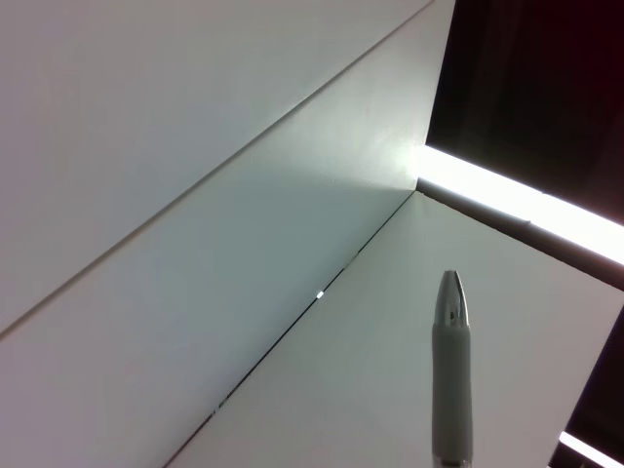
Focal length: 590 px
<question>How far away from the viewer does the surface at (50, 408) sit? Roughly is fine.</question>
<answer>Maybe 51cm.</answer>
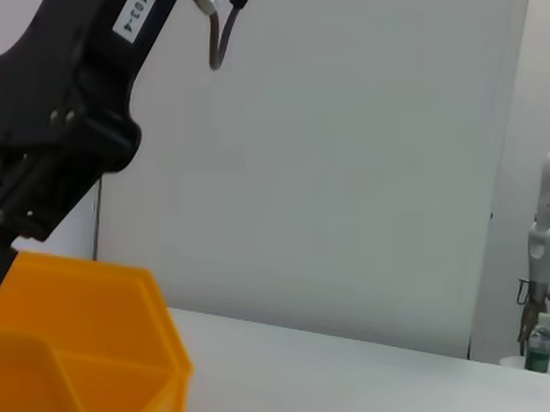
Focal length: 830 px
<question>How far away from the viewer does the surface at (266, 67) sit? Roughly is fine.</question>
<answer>Maybe 79cm.</answer>
